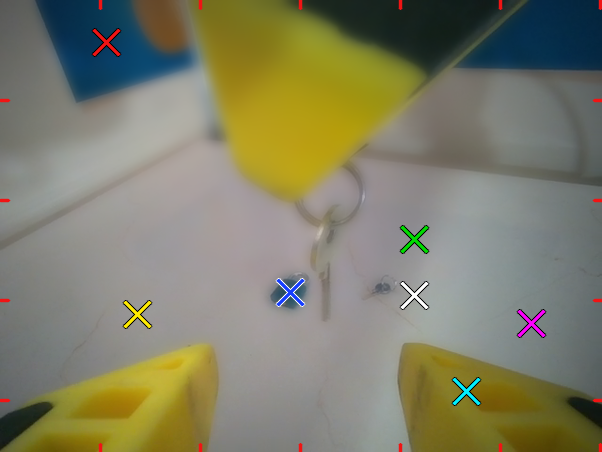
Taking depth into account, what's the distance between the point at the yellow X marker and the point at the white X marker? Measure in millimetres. 254mm.
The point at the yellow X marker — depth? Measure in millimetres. 339mm.
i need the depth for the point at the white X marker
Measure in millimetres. 332mm.
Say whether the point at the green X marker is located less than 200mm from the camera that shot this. No.
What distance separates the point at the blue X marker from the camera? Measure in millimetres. 335mm.
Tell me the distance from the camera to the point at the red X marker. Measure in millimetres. 545mm.
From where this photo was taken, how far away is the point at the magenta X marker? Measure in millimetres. 297mm.
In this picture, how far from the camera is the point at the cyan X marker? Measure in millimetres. 70mm.
